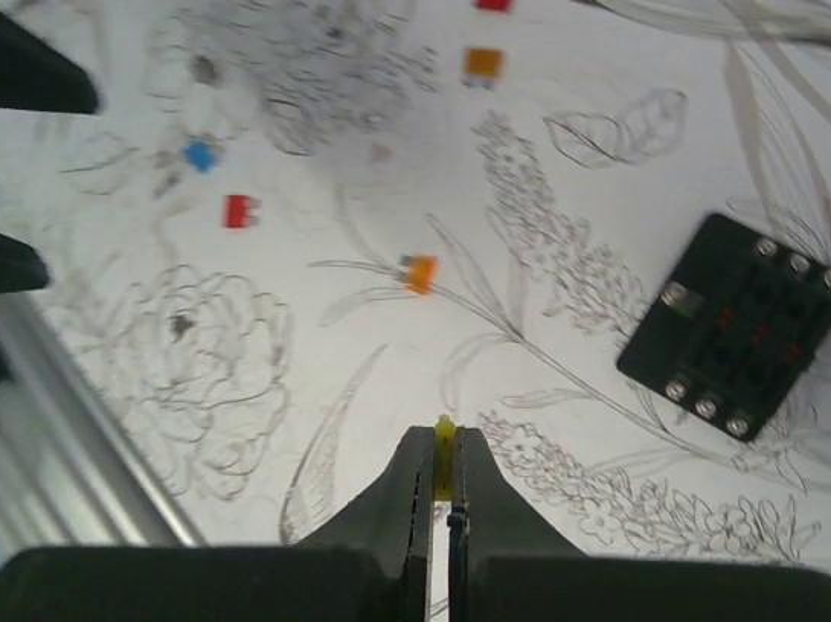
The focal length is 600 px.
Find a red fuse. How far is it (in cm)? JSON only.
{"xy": [238, 212], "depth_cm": 34.8}
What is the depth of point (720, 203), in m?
0.278
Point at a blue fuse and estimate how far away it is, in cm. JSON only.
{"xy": [198, 154], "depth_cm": 35.7}
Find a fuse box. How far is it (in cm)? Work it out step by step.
Location: (737, 323)
Edges: (685, 409), (783, 244)
Apparent span = √((783 − 685)² + (409 − 244)²) = 192 px
Physical span ≈ 8.5 cm
Distance from the camera = focal length × physical span / apparent span = 600 × 8.5 / 192 = 26.6 cm
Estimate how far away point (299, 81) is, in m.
0.341
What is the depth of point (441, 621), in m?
0.099
